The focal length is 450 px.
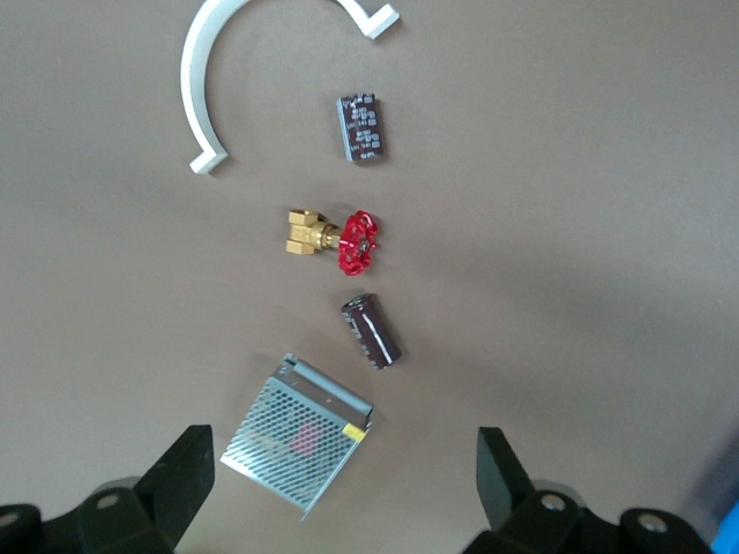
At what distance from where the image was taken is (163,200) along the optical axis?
0.401m

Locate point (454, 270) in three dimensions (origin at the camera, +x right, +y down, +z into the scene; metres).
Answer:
(0.069, -0.010, 0.383)

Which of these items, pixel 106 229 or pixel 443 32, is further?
pixel 106 229

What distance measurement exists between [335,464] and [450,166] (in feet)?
0.931

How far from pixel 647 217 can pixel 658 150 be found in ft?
0.167

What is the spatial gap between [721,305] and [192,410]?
492mm

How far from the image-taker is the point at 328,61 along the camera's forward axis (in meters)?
0.351

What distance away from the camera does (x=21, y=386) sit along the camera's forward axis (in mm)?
478

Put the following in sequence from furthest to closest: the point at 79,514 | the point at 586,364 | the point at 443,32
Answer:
the point at 586,364 → the point at 443,32 → the point at 79,514

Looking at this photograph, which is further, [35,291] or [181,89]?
[35,291]

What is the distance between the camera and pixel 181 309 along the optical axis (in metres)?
0.428

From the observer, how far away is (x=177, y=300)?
426 mm

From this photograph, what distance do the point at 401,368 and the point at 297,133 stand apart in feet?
0.743

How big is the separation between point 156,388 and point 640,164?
486 mm

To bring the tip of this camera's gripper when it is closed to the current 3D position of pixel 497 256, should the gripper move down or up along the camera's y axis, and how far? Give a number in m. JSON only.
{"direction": "up", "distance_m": 0.083}

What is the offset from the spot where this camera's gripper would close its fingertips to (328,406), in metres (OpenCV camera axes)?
(-0.030, 0.050, 0.237)

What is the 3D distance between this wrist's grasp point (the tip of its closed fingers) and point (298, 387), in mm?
247

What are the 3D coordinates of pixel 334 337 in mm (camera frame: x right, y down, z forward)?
(-36, 52, 416)

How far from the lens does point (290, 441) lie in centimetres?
41.3

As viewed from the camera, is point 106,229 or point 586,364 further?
point 106,229

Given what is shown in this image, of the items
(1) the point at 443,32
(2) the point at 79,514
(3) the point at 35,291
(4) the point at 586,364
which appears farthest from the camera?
(3) the point at 35,291

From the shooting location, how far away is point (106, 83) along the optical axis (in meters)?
0.379

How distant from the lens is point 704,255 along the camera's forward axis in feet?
1.155

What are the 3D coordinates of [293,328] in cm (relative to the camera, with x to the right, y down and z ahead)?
(-7.4, 4.3, 41.9)

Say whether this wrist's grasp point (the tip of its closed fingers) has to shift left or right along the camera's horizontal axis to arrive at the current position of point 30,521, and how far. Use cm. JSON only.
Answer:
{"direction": "left", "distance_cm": 6.4}

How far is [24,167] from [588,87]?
490 mm

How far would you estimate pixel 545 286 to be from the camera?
14.79 inches
